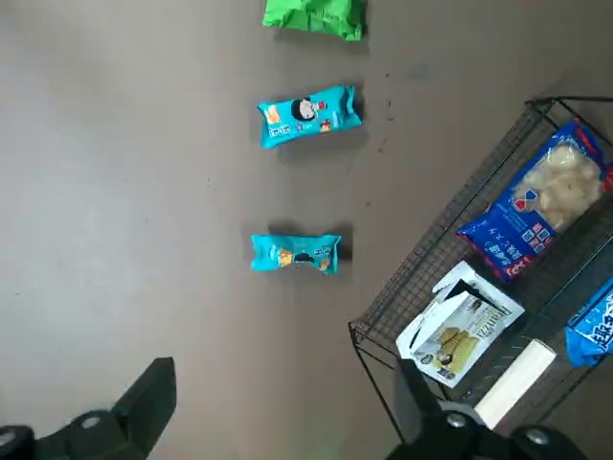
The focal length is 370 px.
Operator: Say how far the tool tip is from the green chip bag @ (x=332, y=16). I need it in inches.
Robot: The green chip bag @ (x=332, y=16) is 16.4 in away.
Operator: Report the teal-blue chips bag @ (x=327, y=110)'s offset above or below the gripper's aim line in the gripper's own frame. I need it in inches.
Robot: In the gripper's frame, the vertical correction needed to align with the teal-blue chips bag @ (x=327, y=110) is 6.6 in up.
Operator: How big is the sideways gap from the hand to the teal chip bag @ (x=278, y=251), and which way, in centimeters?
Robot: Approximately 3.2 cm to the left.
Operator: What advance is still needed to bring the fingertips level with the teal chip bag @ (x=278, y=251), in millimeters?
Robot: 335 mm from the fingertips.
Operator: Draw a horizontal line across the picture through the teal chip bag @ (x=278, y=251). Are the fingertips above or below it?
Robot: The fingertips appear below the teal chip bag @ (x=278, y=251) in the picture.
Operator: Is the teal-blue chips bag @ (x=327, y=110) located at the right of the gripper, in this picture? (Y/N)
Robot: Y.
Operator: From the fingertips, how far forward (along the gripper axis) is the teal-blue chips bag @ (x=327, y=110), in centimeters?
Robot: The teal-blue chips bag @ (x=327, y=110): 32.4 cm.
